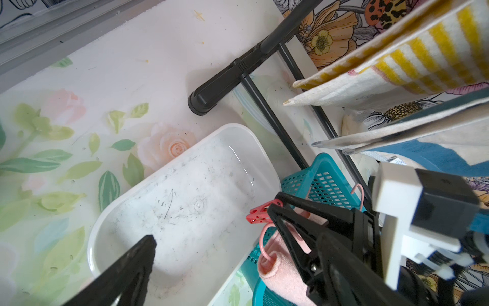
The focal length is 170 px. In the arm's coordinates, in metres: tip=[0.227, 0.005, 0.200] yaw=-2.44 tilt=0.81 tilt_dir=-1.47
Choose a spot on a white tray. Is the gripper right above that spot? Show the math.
White tray: at (189, 205)
Where the gripper would land: (174, 203)
Gap right in the picture ≈ 0.022 m
Gap up in the picture ≈ -0.005 m
Picture right, in the arm's axes = (cos(yaw), sin(yaw)) = (cos(-2.44), sin(-2.44)) = (-0.764, -0.645)
Picture up, in the arm's axes = (-sin(yaw), cos(yaw)) = (0.645, -0.764)
Move = gap right × picture right + gap up × picture up = 0.022 × (-0.764, -0.645) + (-0.005) × (0.645, -0.764) = (-0.020, -0.010) m
New position = tip + move = (0.227, 0.005) + (-0.020, -0.010) = (0.207, -0.005) m
Distance to move = √((-0.020)² + (-0.010)²) = 0.022 m
Lined up (within 0.02 m)? 0.022 ≥ 0.02, so no
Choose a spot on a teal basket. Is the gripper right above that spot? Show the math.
Teal basket: at (320, 182)
Where the gripper would land: (174, 203)
Gap right in the picture ≈ 0.275 m
Gap up in the picture ≈ 0.028 m
Picture right, in the arm's axes = (cos(yaw), sin(yaw)) = (cos(-2.44), sin(-2.44)) = (-0.764, -0.645)
Picture up, in the arm's axes = (-sin(yaw), cos(yaw)) = (0.645, -0.764)
Move = gap right × picture right + gap up × picture up = 0.275 × (-0.764, -0.645) + 0.028 × (0.645, -0.764) = (-0.192, -0.199) m
New position = tip + move = (0.227, 0.005) + (-0.192, -0.199) = (0.035, -0.194) m
Distance to move = √((-0.192)² + (-0.199)²) = 0.277 m
Lined up (within 0.02 m)? 0.277 ≥ 0.02, so no
